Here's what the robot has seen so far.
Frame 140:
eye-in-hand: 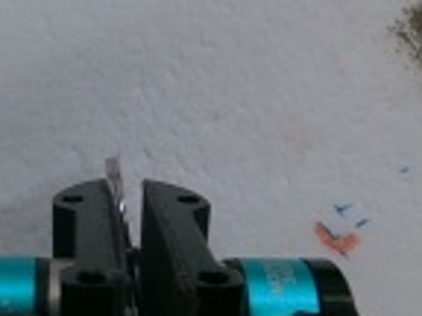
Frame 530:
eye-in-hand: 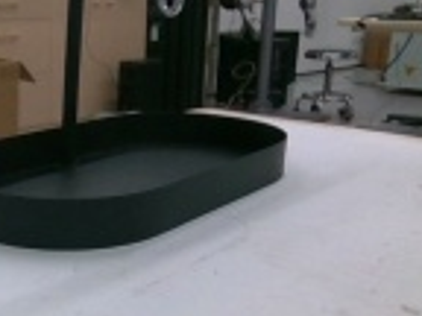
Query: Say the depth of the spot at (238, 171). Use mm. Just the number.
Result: 446
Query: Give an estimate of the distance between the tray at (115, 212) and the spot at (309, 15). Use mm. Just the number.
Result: 3530
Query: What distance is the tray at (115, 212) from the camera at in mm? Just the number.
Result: 349
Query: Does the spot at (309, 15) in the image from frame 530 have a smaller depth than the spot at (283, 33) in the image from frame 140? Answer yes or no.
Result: No.
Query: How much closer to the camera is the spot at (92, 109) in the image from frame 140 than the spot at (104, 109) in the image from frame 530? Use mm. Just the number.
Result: 3195
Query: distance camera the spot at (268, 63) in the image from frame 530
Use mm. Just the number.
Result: 3648
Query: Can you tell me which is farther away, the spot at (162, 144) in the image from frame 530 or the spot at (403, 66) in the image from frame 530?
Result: spot at (403, 66) in the image from frame 530
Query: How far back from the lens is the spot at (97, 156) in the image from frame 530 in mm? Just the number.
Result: 538
